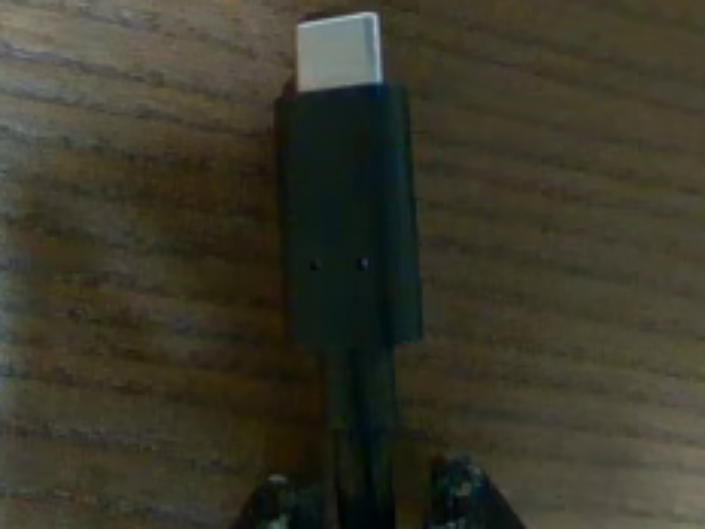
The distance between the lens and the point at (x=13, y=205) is 87 mm.
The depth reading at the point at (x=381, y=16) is 90 mm.
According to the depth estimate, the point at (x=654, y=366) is 101 mm from the camera.
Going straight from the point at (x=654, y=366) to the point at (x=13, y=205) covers 64 mm.
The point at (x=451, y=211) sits 94 mm from the camera.
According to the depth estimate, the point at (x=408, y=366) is 96 mm from the camera.
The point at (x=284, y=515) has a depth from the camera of 86 mm.
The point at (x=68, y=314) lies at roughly 90 mm from the camera.
